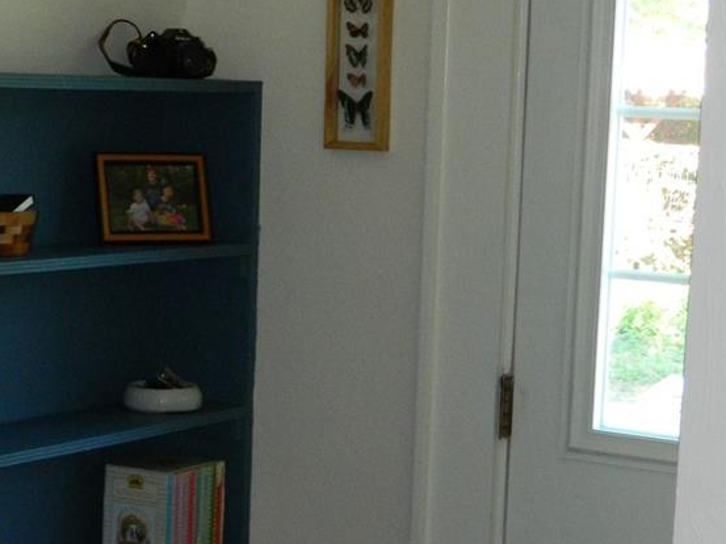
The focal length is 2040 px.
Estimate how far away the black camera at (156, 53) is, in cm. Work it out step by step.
Endpoints: (97, 43), (217, 63)
True size: about 21.5 cm
Apparent size = sqrt((217 - 97)^2 + (63 - 43)^2) = 122 px
Distance from the camera = focal length * true size / apparent size = 2040 * 21.5 / 122 = 359.5 cm
